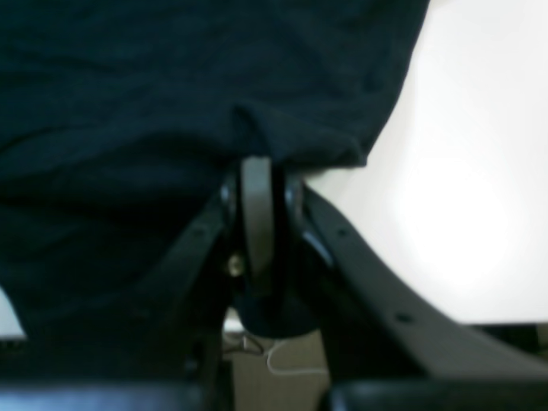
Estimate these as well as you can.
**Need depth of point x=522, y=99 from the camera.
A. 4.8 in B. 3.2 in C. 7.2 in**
C. 7.2 in

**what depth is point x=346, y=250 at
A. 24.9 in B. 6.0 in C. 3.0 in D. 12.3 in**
C. 3.0 in

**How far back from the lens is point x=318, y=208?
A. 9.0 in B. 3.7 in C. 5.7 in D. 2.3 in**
B. 3.7 in

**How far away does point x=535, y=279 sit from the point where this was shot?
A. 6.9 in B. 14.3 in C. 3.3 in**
A. 6.9 in

